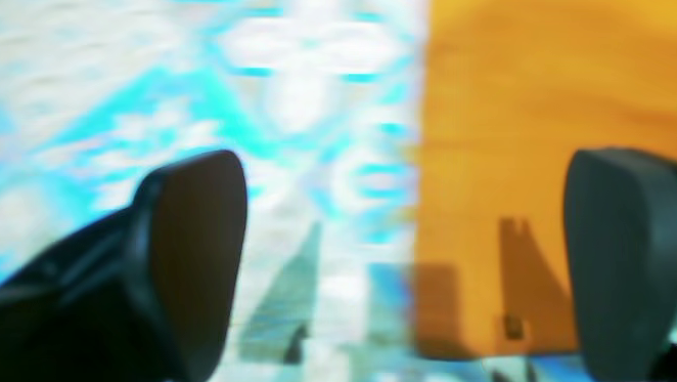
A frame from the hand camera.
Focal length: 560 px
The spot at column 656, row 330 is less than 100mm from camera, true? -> Yes.
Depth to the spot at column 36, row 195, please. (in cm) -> 27
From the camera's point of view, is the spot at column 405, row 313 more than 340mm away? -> No.
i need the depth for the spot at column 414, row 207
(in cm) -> 22
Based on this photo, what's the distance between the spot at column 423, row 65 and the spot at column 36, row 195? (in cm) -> 18
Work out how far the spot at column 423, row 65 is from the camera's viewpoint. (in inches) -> 10
